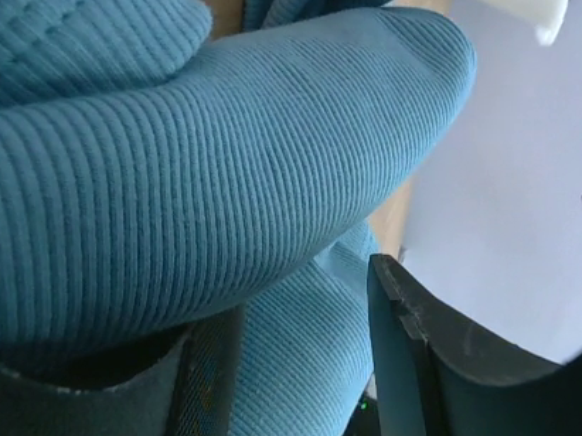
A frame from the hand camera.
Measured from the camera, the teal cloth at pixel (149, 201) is 0.082 metres away.
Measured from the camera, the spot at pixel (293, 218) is 0.099 metres away.
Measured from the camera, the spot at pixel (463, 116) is 0.717 metres away.
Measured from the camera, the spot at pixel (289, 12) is 0.153 metres away.
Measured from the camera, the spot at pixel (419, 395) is 0.075 metres away.
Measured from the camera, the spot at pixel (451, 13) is 0.664 metres away.
